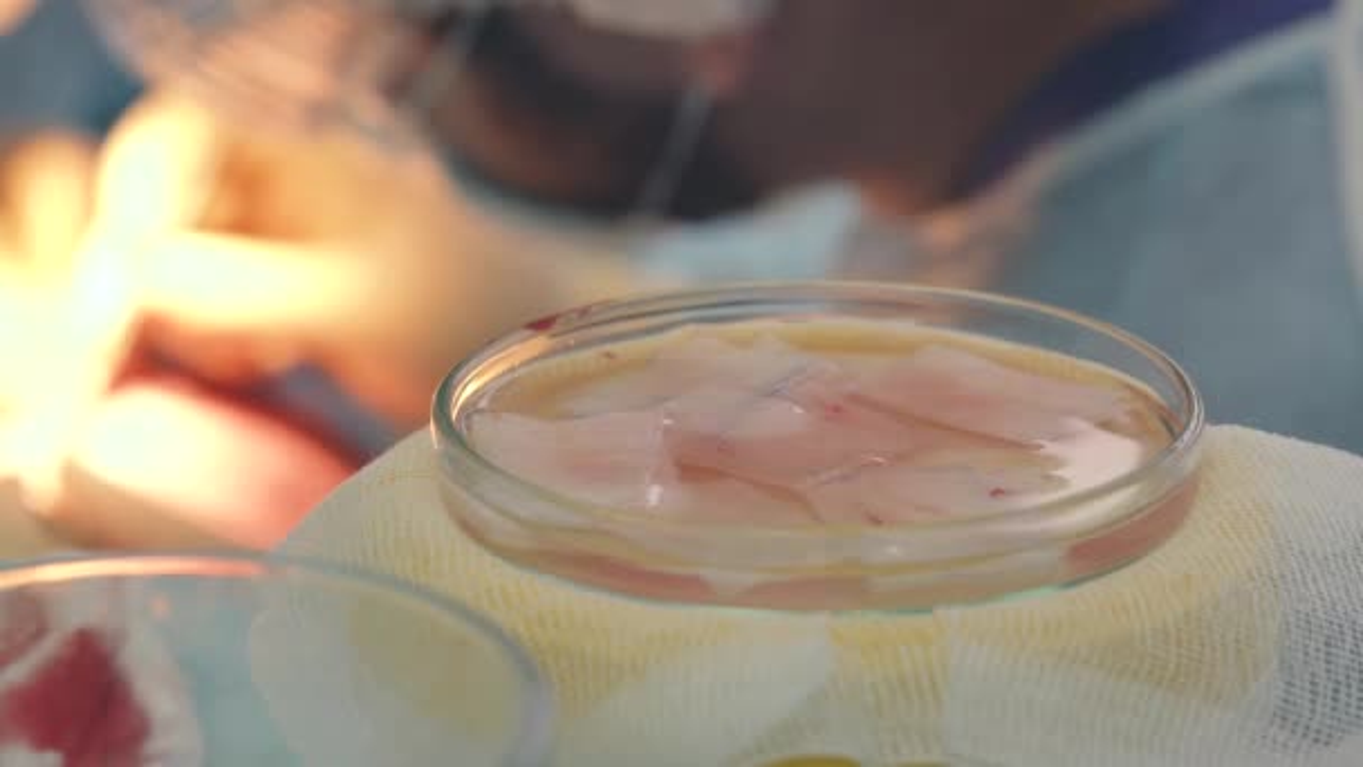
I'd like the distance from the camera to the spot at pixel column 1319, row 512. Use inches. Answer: 14.5in
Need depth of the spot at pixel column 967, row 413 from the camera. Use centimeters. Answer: 36.2cm
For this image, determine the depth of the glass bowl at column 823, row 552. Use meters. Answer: 0.322m
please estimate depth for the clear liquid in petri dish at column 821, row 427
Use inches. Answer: 14.1in
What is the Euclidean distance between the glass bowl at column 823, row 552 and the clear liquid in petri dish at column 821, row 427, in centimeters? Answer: 3.8cm
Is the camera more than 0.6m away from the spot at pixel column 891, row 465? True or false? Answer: False
